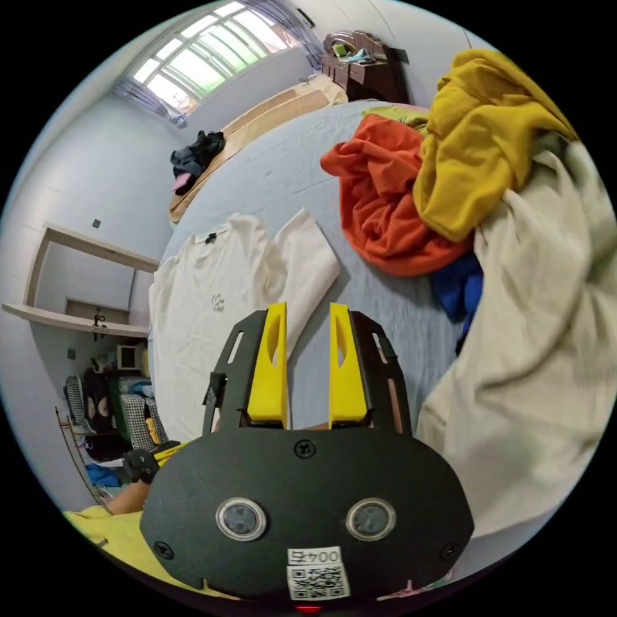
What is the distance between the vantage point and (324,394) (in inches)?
9.78

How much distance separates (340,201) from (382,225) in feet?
0.296

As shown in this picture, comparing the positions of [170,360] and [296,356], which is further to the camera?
[170,360]

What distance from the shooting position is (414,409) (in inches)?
7.60

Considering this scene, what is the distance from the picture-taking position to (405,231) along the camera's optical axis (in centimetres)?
16.8

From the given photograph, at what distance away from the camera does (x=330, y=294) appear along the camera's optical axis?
0.898ft

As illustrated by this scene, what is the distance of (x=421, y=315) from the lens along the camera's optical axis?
212 mm

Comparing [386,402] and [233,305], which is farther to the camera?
[233,305]

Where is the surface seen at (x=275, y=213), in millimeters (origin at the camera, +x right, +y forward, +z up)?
(-77, 353, 220)

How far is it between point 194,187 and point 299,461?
224.1 cm

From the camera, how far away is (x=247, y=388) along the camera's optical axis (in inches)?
2.65

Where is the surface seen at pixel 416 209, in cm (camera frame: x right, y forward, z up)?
(11.4, 15.3, 11.1)

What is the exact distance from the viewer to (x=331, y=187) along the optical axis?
0.302 meters

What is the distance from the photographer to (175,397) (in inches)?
16.99

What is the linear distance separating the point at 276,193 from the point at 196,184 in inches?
71.60

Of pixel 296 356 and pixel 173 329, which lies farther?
pixel 173 329

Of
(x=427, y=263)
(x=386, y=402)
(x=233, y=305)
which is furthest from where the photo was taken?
(x=233, y=305)

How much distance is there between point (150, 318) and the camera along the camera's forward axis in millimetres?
573

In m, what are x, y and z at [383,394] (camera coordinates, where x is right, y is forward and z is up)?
(0.030, 0.066, -0.033)

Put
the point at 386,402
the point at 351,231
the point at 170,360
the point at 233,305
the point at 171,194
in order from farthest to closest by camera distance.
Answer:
the point at 171,194
the point at 170,360
the point at 233,305
the point at 351,231
the point at 386,402

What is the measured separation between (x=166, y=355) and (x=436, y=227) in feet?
2.420

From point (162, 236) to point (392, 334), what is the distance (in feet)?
10.223

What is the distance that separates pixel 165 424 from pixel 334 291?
29.94 inches
